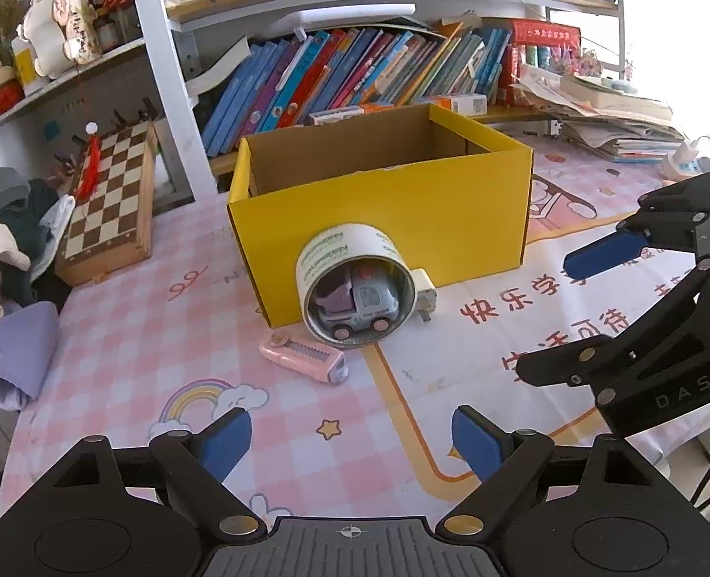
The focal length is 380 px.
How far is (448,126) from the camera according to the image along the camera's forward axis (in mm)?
406

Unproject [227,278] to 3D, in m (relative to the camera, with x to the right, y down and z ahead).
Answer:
(-0.136, -0.011, 0.395)

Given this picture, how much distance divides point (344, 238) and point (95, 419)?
0.849 ft

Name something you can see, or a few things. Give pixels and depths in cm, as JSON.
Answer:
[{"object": "small grey toy truck", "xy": [356, 307], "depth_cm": 27.1}, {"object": "pink flat utility knife", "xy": [303, 359], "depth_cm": 27.0}, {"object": "wooden chessboard", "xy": [110, 202], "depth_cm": 46.1}, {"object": "open yellow cardboard box", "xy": [382, 222], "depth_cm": 28.4}]

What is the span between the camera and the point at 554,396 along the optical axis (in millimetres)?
230

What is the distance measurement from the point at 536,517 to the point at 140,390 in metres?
0.32

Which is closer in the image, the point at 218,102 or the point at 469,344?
the point at 469,344

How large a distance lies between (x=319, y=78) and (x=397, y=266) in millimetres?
497

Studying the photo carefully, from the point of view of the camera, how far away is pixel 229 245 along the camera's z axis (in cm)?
45.4

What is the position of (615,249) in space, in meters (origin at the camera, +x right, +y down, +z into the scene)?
(0.148, -0.025, 0.181)

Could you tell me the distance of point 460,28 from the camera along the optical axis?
24.18 inches

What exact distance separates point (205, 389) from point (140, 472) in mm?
212

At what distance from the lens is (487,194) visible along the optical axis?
0.29 m

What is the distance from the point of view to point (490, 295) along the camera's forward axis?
31.9 cm

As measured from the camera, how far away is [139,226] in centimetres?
44.6

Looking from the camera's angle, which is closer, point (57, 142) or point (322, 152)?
point (322, 152)

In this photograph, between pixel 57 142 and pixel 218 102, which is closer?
pixel 218 102

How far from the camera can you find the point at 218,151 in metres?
0.65
